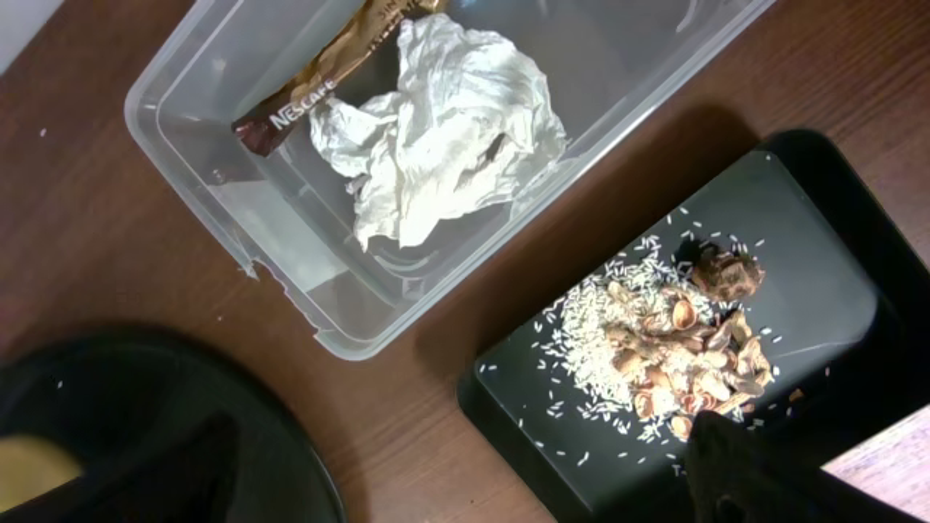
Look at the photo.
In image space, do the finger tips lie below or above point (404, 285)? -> Below.
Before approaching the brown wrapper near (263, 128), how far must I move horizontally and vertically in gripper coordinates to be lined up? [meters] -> Left by 0.127 m, up by 0.023 m.
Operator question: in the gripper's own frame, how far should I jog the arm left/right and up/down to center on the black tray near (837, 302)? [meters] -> Right by 0.248 m, down by 0.083 m.
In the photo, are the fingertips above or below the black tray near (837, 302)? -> Below.
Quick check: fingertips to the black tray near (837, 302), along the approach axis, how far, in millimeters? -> About 199 mm.
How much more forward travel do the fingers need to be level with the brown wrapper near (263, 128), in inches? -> About 9.2 in.
